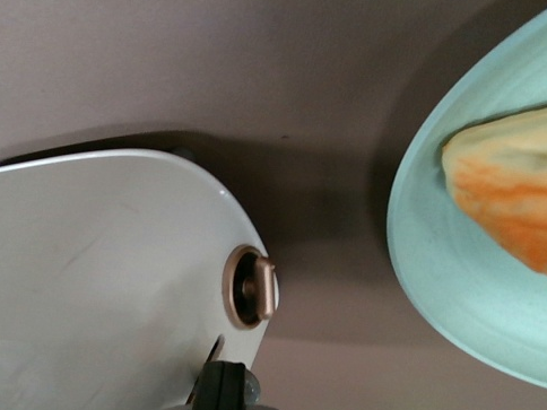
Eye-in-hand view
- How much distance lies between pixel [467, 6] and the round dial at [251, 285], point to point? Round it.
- approximately 0.14 metres
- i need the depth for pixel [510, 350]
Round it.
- approximately 0.21 metres
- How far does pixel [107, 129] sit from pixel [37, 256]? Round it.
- approximately 0.09 metres
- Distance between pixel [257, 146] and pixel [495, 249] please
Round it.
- approximately 0.12 metres
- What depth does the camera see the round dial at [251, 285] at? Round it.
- approximately 0.20 metres
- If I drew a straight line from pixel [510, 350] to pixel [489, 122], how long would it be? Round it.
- approximately 0.12 metres
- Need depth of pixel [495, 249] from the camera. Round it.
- approximately 0.20 metres
